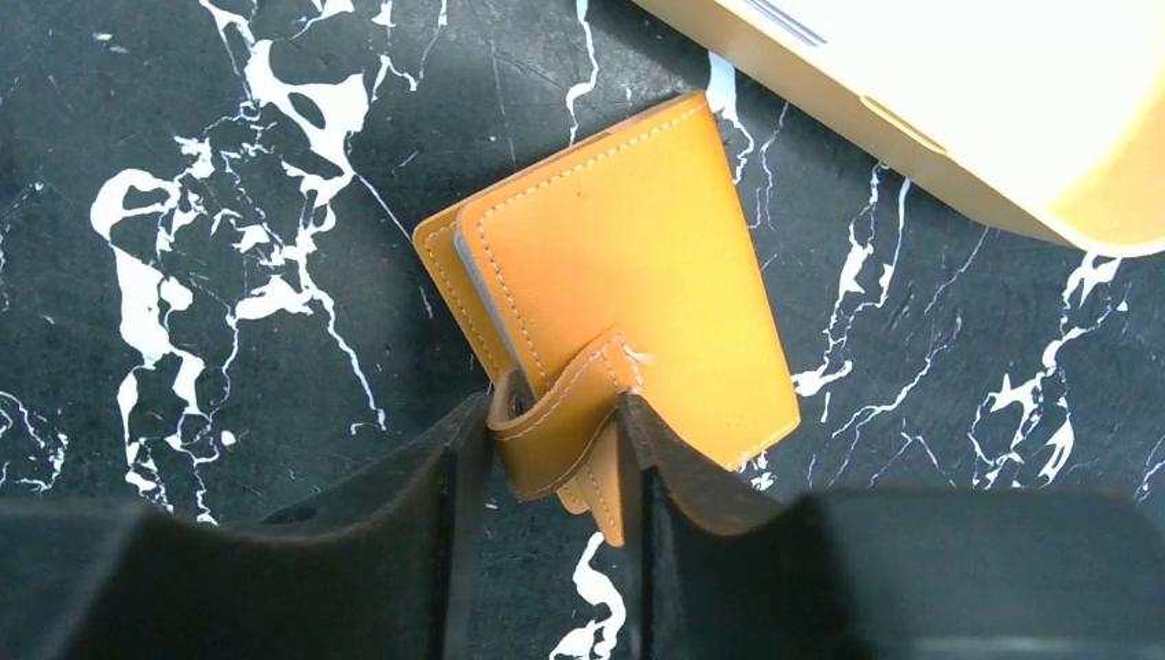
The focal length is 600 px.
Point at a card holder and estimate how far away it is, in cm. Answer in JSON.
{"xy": [592, 267], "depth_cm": 13.9}
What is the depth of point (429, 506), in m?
0.09
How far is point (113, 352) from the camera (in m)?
0.15
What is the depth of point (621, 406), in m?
0.13
